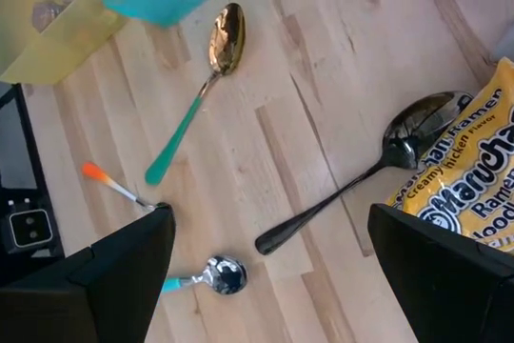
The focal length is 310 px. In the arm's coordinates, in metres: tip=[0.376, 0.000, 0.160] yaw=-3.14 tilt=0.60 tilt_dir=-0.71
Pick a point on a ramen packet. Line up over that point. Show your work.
Ramen packet: at (480, 171)
Spot straight below the gripper: (354, 195)
Gap right in the image ~ 0.077 m
Gap up in the image ~ 0.019 m
Image right, in the arm's axes = (cos(yaw), sin(yaw)) = (cos(-3.14), sin(-3.14)) = (-1.000, -0.002)
Image up, in the arm's axes = (-sin(yaw), cos(yaw)) = (0.002, -1.000)
Move = gap right * image right + gap up * image up = 0.077 * (-1.000, -0.002) + 0.019 * (0.002, -1.000) = (-0.077, -0.019) m
New position = tip + move = (0.376, 0.000) + (-0.077, -0.019) = (0.299, -0.019) m
Length of the move = sqrt((-0.077)**2 + (-0.019)**2) = 0.079 m
Lined up already (within 0.02 m)? 0.079 >= 0.02, so no
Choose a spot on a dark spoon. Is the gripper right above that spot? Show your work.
Dark spoon: at (365, 176)
Spot straight below the gripper: (354, 195)
Gap right in the image ~ 0.009 m
Gap up in the image ~ 0.016 m
Image right, in the arm's axes = (cos(yaw), sin(yaw)) = (cos(-3.14), sin(-3.14)) = (-1.000, -0.002)
Image up, in the arm's axes = (-sin(yaw), cos(yaw)) = (0.002, -1.000)
Move = gap right * image right + gap up * image up = 0.009 * (-1.000, -0.002) + 0.016 * (0.002, -1.000) = (-0.009, -0.016) m
New position = tip + move = (0.376, 0.000) + (-0.009, -0.016) = (0.367, -0.016) m
Length of the move = sqrt((-0.009)**2 + (-0.016)**2) = 0.018 m
Lined up (within 0.02 m)? 0.018 < 0.02, so yes
